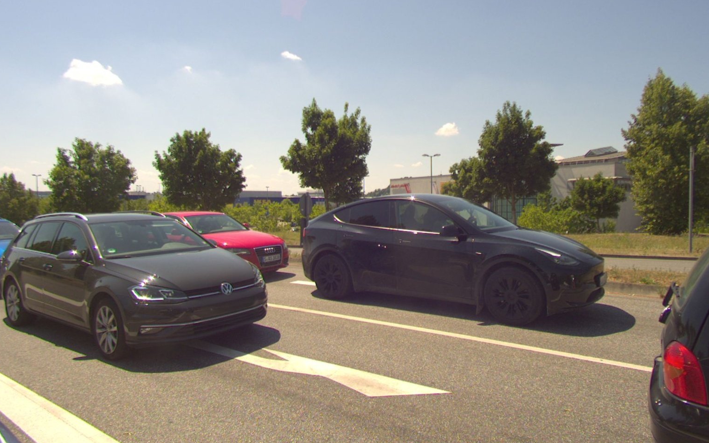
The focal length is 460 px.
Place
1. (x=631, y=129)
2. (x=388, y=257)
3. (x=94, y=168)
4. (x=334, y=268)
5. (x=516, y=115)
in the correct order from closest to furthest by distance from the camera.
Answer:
(x=388, y=257), (x=334, y=268), (x=631, y=129), (x=516, y=115), (x=94, y=168)

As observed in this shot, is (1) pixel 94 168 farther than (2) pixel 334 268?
Yes

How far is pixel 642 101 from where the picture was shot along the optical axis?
23570 mm

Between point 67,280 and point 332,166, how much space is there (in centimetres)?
2317

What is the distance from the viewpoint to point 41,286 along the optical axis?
5.57 metres

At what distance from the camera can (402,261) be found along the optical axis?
6.41 metres

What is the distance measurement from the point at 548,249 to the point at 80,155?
4487cm

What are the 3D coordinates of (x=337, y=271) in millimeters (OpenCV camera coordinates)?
(-268, 759, 7285)

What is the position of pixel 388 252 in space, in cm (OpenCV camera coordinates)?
(50, 44, 670)

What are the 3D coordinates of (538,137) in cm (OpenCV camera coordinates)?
(1131, -503, 2805)

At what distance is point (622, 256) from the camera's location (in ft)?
44.1

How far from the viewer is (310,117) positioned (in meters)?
29.3

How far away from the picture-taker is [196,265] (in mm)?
4838

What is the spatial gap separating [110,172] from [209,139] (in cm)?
947

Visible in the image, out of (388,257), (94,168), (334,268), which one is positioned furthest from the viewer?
(94,168)

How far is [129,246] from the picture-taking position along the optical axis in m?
6.55

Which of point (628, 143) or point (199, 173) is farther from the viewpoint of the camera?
point (199, 173)

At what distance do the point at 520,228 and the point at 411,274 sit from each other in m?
1.67

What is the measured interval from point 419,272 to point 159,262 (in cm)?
330

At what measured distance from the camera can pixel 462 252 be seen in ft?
19.5

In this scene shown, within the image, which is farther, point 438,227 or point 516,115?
point 516,115

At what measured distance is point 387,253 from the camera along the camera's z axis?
21.6 ft

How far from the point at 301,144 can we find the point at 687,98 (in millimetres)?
20961
